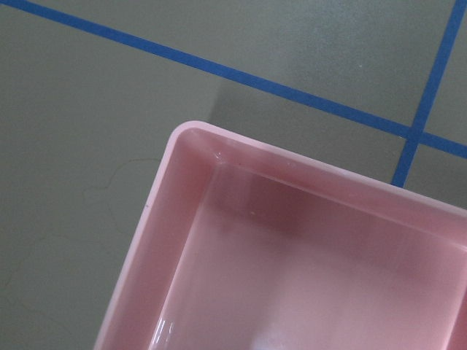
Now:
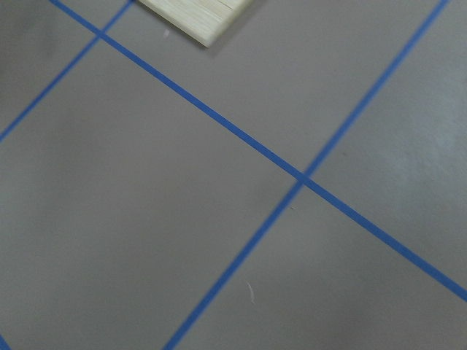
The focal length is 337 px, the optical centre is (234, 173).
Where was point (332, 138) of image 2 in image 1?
out of view
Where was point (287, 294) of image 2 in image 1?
[11, 136]
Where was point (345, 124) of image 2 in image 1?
out of view
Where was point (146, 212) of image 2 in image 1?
out of view
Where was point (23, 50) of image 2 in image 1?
out of view
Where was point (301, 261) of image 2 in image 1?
[17, 94]
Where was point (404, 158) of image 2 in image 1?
out of view
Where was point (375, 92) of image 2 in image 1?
out of view
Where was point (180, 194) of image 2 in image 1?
out of view
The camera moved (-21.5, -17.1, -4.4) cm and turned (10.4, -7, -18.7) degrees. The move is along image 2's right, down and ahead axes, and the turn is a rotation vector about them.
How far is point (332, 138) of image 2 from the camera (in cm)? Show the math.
In image 1: out of view, so can't triangulate
Depth by eye ≈ 42.7 cm
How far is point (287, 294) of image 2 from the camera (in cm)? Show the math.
In image 1: (11, 136)
Lens distortion: small
Corrected for the turn = (11, 136) rotated by (-10.4, 7, 18.7) degrees = (81, 139)
Disparity in x = 81 − 287 = -206 px
Pixels from centre = 81 − 234 = -153 px
Depth = (focal length × move right − pixels from centre × move ahead) ÷ disparity = (337 × (-21.5) − (-153) × (-4.4)) ÷ (-206) = (-7245.5 − 673.2) ÷ (-206) = -7918.7 ÷ (-206) = 38.4 cm
